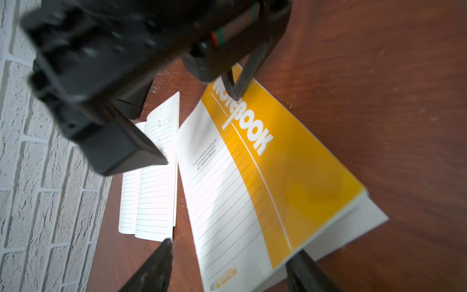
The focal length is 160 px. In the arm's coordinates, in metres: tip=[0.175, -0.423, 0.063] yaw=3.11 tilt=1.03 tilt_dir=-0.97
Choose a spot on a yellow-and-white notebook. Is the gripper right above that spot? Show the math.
Yellow-and-white notebook: pixel (276, 199)
Going straight down, the gripper lands at: (271, 233)
Gap right in the image ≈ 0.006 m
Gap up in the image ≈ 0.023 m
Image right, in the arm's axes = (cos(yaw), sin(yaw)) = (cos(3.11), sin(3.11)) = (-1.000, 0.032)
Image up, in the arm's axes = (-sin(yaw), cos(yaw)) = (-0.032, -1.000)
Move = gap right × image right + gap up × image up = 0.006 × (-1.000, 0.032) + 0.023 × (-0.032, -1.000) = (-0.007, -0.023) m
New position = tip + move = (0.175, -0.423) + (-0.007, -0.023) = (0.168, -0.446) m
Length of the move = √((-0.007)² + (-0.023)²) = 0.024 m
Lined up (within 0.02 m)? 0.024 ≥ 0.02, so no
